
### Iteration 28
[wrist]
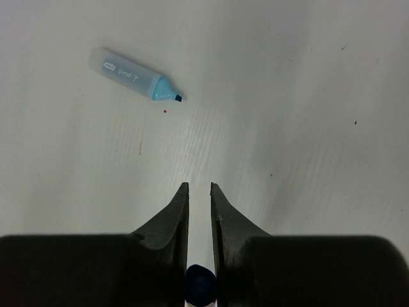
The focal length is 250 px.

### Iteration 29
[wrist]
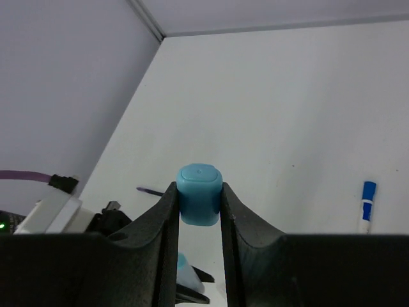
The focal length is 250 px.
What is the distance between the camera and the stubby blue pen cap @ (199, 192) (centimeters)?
12.5 cm

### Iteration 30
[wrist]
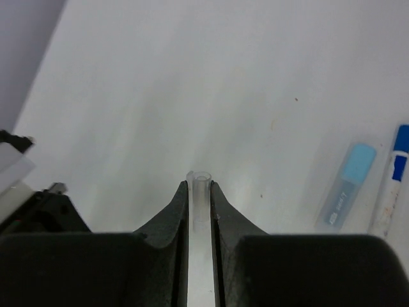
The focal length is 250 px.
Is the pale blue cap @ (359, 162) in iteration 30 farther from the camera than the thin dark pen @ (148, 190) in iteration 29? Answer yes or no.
no
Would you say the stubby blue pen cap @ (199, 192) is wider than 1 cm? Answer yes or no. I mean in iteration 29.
yes
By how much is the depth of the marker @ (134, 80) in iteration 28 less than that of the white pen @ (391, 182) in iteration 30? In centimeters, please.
4.3 cm
